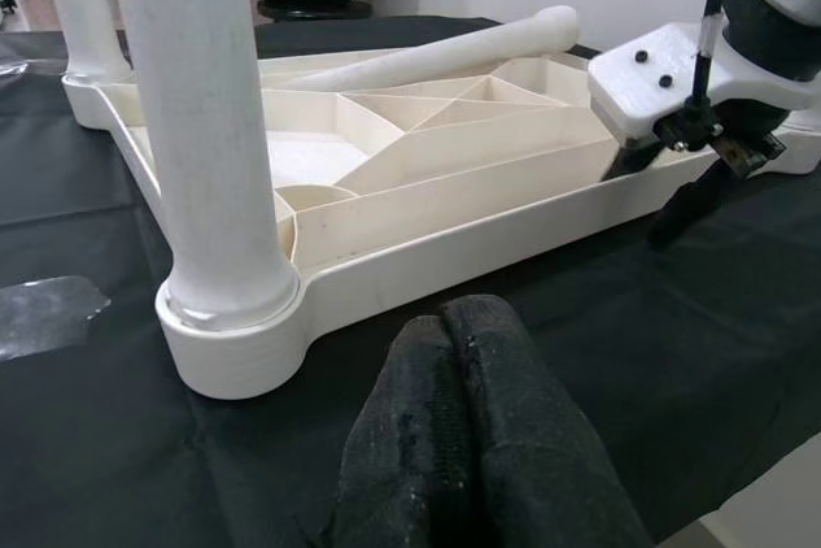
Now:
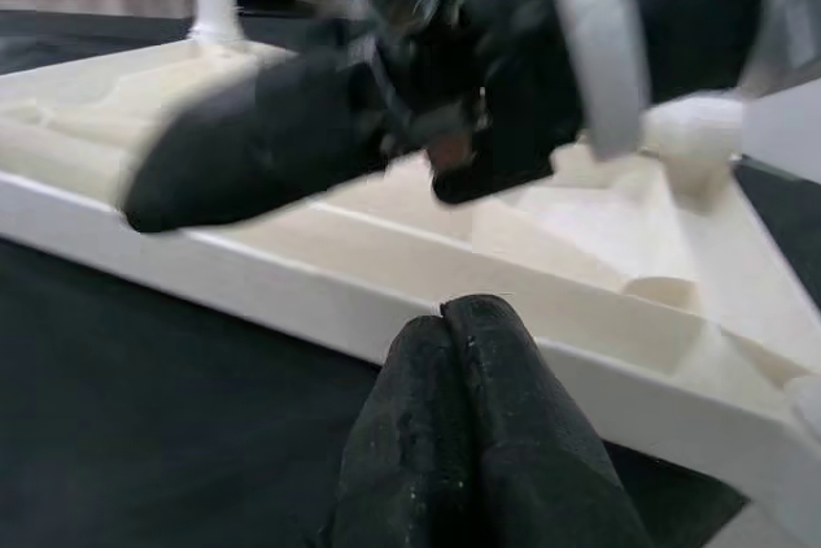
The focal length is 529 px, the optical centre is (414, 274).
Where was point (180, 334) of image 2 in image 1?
hidden
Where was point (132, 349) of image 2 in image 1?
hidden
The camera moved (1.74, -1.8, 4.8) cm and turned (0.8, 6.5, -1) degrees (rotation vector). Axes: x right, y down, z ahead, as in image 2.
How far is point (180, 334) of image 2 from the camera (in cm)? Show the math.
Same point in image 1: hidden, so can't triangulate
Depth ~ 22.5 cm
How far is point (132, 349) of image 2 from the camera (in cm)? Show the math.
Same point in image 1: hidden, so can't triangulate
Depth ~ 21.5 cm
